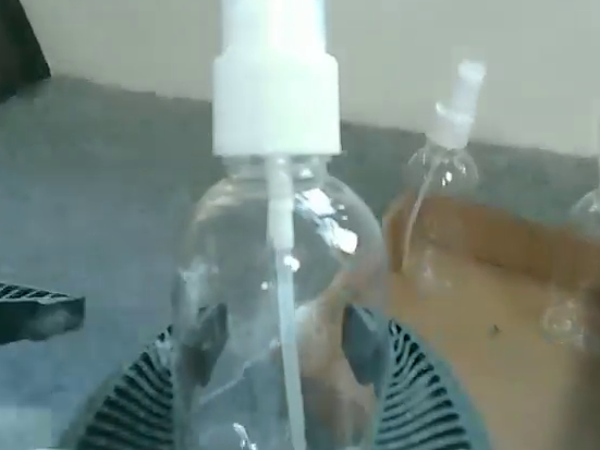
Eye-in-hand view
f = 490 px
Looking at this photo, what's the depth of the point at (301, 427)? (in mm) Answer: The point at (301, 427) is at a depth of 113 millimeters.
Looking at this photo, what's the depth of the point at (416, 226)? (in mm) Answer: From the lens, the point at (416, 226) is about 312 millimeters away.
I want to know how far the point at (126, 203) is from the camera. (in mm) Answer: The image puts the point at (126, 203) at a depth of 445 millimeters.
